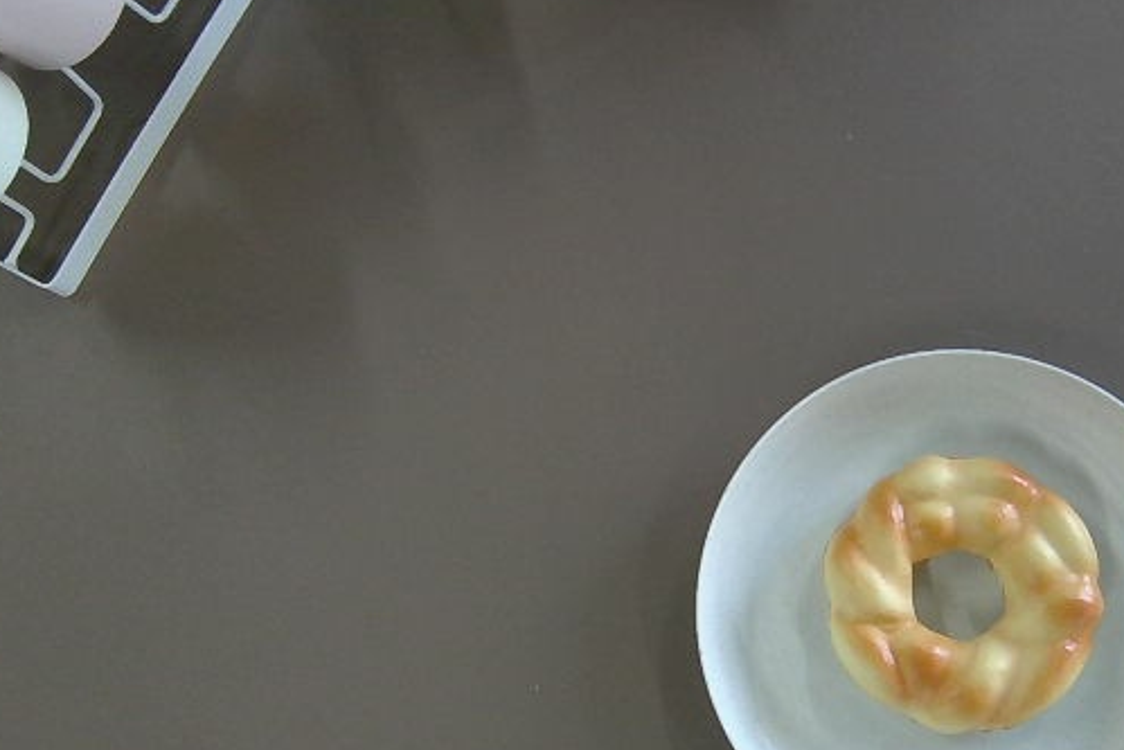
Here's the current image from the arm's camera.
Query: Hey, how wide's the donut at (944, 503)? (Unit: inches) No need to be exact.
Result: Looks like 4 inches.
